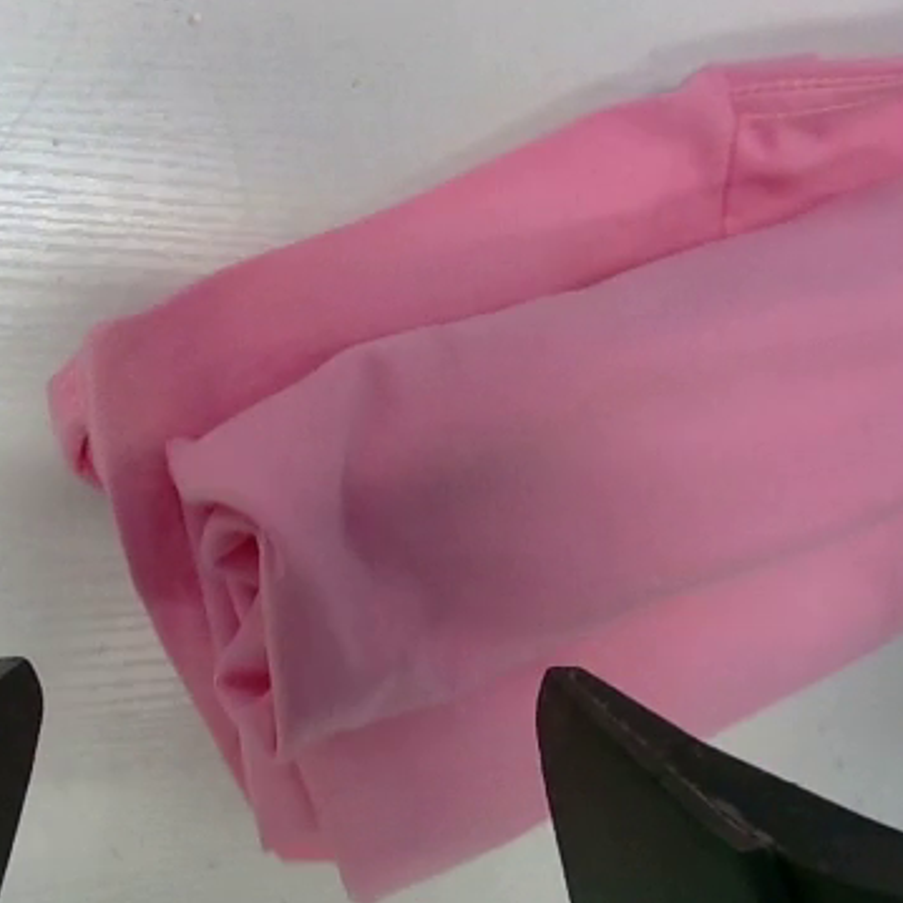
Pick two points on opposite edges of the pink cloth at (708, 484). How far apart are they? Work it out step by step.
Real size ~ 16.0 cm
Edge pixels: (549, 140), (801, 685)
Size in the image = sqrt((801 - 549)**2 + (685 - 140)**2) = 600 px
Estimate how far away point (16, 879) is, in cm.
26.0
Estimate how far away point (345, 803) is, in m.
0.221
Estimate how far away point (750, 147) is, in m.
0.238
